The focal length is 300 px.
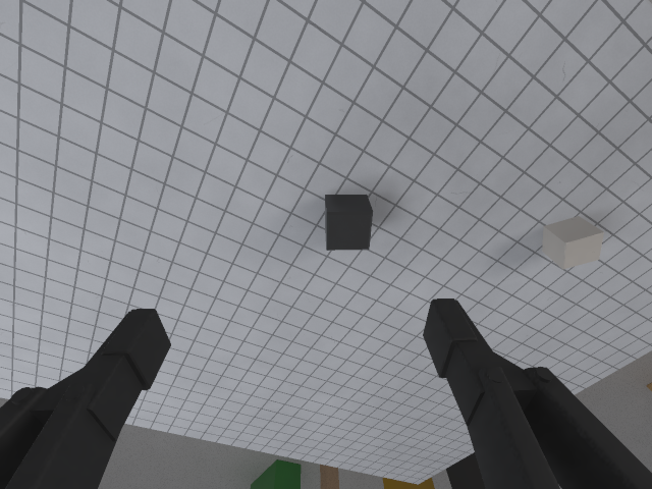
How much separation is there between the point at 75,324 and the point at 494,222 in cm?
33.9

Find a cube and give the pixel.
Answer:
(347, 222)

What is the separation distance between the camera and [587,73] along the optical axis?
0.527 feet

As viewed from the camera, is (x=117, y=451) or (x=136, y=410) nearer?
(x=136, y=410)

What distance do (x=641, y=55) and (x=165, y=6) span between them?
241mm

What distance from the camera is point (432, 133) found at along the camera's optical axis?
17.5 cm

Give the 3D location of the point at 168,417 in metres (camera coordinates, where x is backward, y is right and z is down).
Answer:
(-0.333, -0.175, 0.192)

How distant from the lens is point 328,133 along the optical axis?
17.3cm

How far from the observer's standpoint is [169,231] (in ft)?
0.672

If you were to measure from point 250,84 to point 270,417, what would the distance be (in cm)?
33.6

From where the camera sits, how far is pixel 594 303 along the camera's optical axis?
0.257 m

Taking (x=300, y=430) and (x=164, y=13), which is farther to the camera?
(x=300, y=430)

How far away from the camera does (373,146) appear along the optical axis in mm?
178

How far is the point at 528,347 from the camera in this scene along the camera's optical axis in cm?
28.8

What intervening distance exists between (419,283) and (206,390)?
0.241m

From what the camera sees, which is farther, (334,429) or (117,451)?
(117,451)

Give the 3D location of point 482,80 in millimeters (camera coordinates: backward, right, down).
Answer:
(-161, 84, -88)

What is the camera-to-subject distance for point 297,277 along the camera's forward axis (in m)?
0.231
